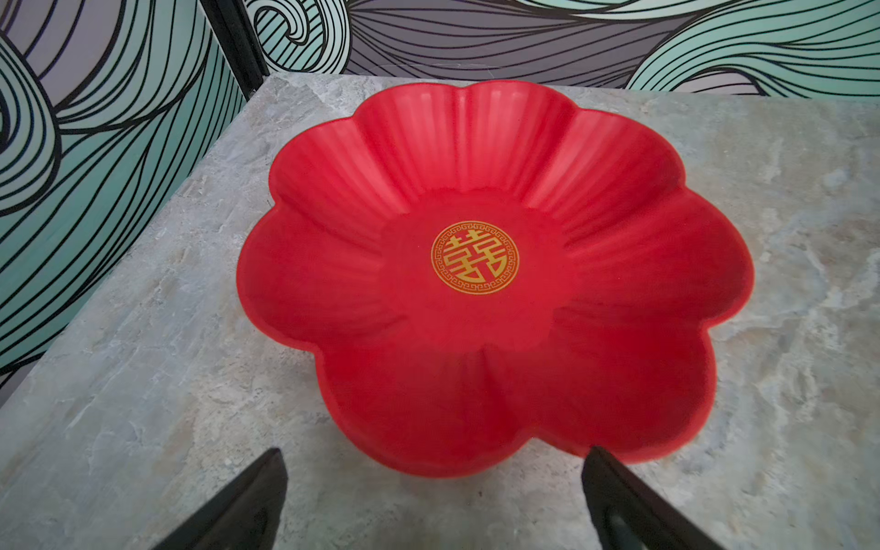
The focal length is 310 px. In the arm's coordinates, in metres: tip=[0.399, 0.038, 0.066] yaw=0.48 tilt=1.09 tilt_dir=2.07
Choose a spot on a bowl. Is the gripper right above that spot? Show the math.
Bowl: at (499, 270)
Going straight down, the gripper lands at: (431, 466)
Gap right in the picture ≈ 0.045 m
Gap up in the picture ≈ 0.114 m
Picture right, in the arm's axes = (cos(yaw), sin(yaw)) = (cos(0.48), sin(0.48)) = (0.887, 0.462)
Picture up, in the arm's axes = (-sin(yaw), cos(yaw)) = (-0.462, 0.887)
Move = gap right · picture right + gap up · picture up = 0.045 · (0.887, 0.462) + 0.114 · (-0.462, 0.887) = (-0.013, 0.122) m
Goal = tip + move = (0.399, 0.038) + (-0.013, 0.122) = (0.386, 0.160) m
Distance to move = √((-0.013)² + 0.122²) = 0.123 m
Lined up (within 0.02 m)? 0.123 ≥ 0.02, so no
